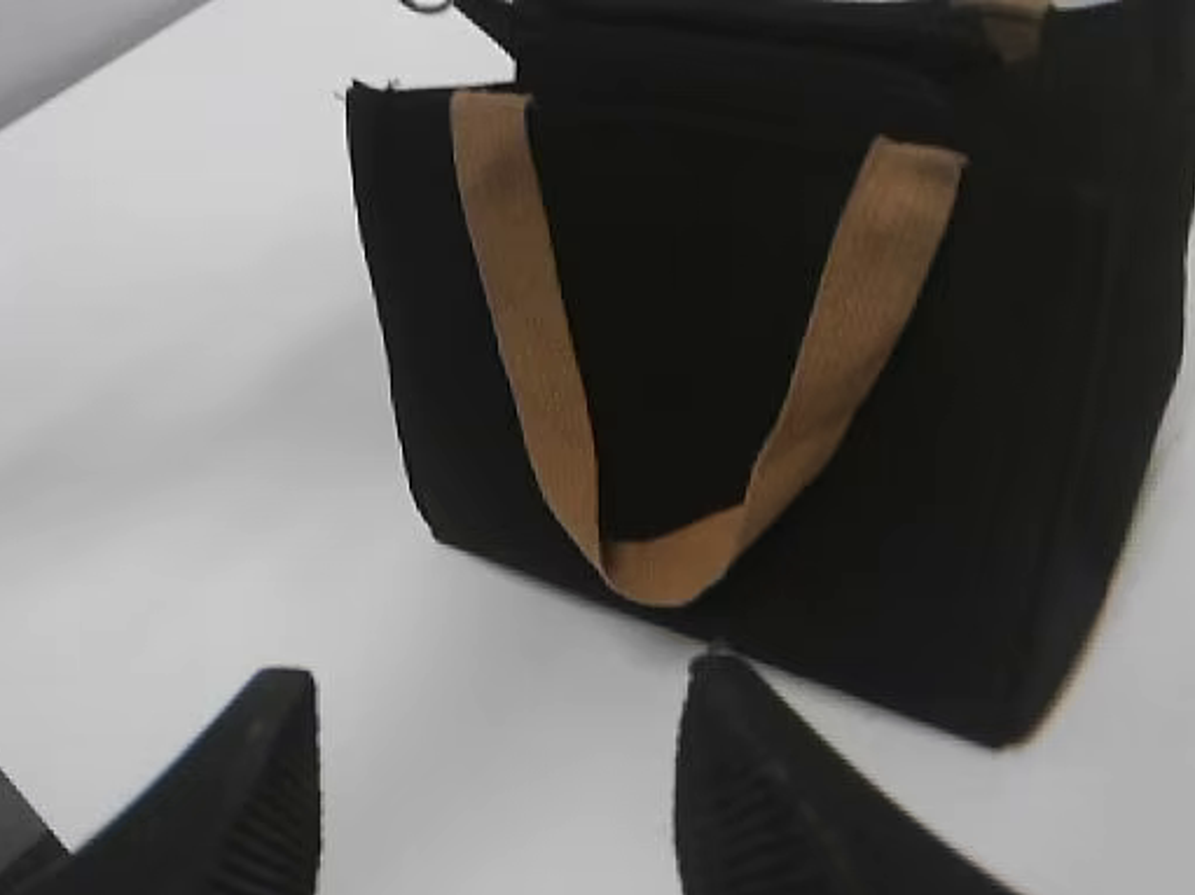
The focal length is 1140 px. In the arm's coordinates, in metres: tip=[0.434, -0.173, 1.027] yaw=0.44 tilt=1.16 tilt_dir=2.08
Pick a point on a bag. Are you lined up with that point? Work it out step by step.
Bag: pixel (782, 302)
Spot straight below the gripper: below the image
Gap right in the image ≈ 0.066 m
Gap up in the image ≈ 0.189 m
Image right, in the arm's axes = (cos(yaw), sin(yaw)) = (cos(0.44), sin(0.44)) = (0.905, 0.426)
Image up, in the arm's axes = (-sin(yaw), cos(yaw)) = (-0.426, 0.905)
Move = gap right × image right + gap up × image up = 0.066 × (0.905, 0.426) + 0.189 × (-0.426, 0.905) = (-0.021, 0.199) m
Target = tip + move = (0.434, -0.173) + (-0.021, 0.199) = (0.413, 0.026) m
Distance to move = √((-0.021)² + 0.199²) = 0.200 m
Lined up (within 0.02 m)? 0.200 ≥ 0.02, so no
